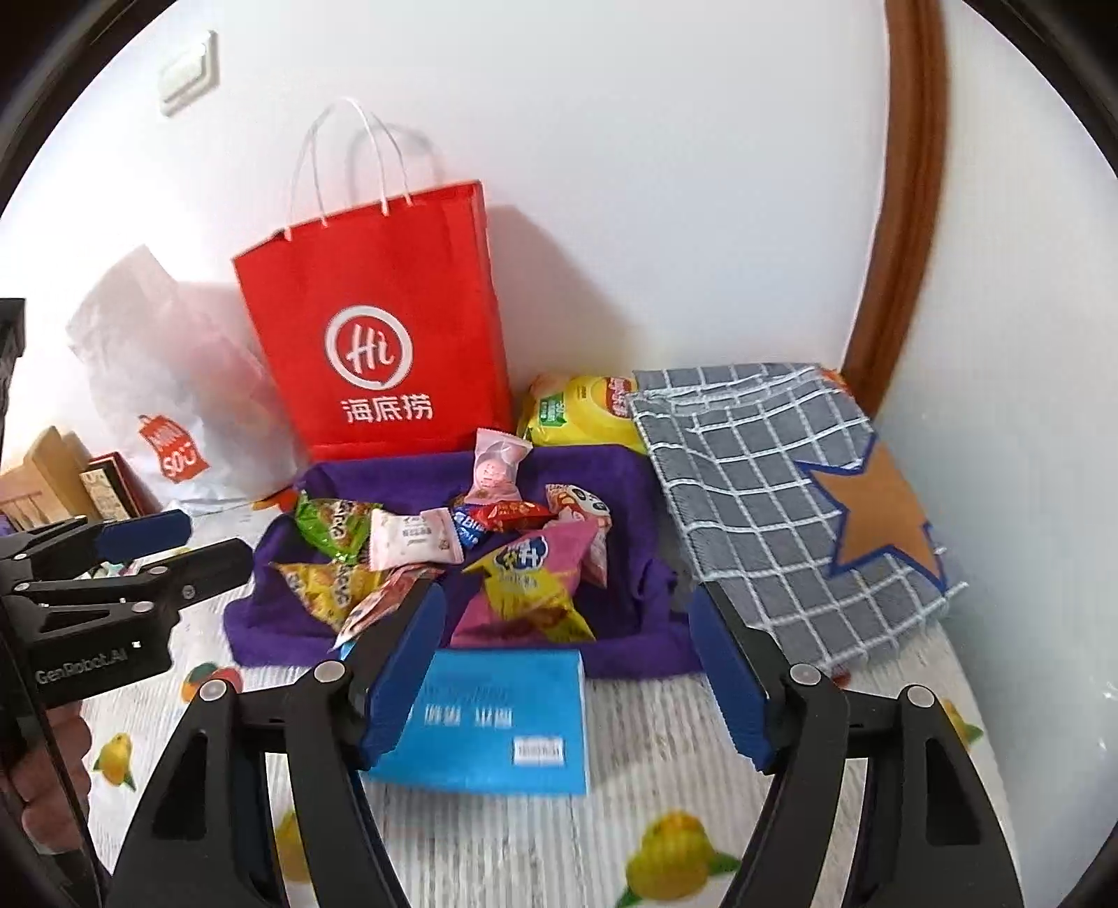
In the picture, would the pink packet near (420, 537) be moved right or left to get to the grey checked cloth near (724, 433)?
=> right
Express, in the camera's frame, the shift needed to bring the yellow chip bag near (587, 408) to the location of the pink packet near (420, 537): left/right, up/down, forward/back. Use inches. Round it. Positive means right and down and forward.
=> (-6, 5, -4)
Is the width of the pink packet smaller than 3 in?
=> Yes.
